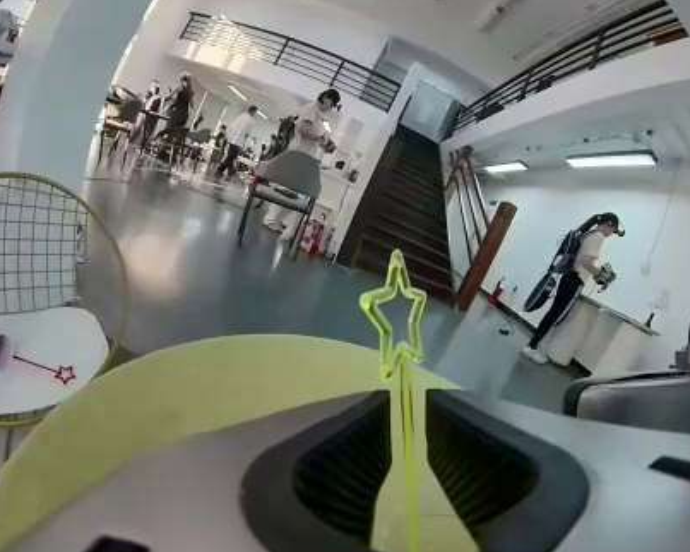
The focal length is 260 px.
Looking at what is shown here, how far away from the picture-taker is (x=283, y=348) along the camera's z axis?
354 millimetres

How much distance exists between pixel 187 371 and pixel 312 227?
2.163 m

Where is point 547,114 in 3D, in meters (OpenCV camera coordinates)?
(1.985, -1.691, 1.843)

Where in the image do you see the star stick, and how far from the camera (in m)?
(398,314), 1.837 m

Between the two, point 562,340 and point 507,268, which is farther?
point 507,268

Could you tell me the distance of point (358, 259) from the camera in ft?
8.357

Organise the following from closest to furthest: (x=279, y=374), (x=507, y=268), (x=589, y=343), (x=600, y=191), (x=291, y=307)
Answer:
(x=279, y=374)
(x=291, y=307)
(x=589, y=343)
(x=600, y=191)
(x=507, y=268)

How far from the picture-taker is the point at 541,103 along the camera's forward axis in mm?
1948

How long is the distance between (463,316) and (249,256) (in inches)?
78.05

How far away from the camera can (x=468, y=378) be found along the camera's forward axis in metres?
1.310

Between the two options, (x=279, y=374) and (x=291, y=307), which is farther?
(x=291, y=307)

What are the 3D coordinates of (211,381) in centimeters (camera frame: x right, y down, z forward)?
(-14.3, 10.9, 26.0)

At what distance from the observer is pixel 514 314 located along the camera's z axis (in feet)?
10.091

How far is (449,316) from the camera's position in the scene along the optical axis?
222.0 centimetres

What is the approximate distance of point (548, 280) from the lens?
5.934 ft

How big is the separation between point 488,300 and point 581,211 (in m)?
1.839

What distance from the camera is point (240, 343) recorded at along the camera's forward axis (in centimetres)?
32.7

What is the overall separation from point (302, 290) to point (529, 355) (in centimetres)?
195.4
